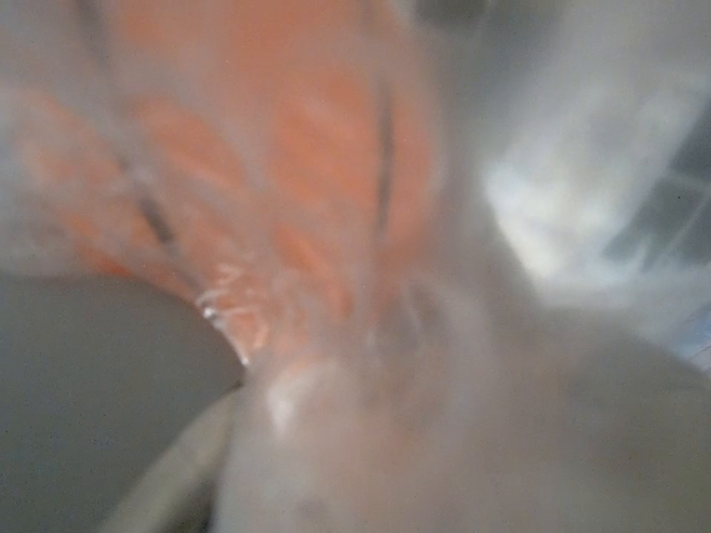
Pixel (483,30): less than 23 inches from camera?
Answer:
yes
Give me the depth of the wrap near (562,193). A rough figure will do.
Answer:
16 inches
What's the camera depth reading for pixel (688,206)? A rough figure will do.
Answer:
16 inches
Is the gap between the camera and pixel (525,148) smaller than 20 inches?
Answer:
yes
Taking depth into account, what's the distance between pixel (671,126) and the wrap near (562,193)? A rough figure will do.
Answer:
5 inches
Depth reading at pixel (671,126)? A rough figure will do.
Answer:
15 inches
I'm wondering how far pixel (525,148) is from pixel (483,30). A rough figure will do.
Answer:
5 inches
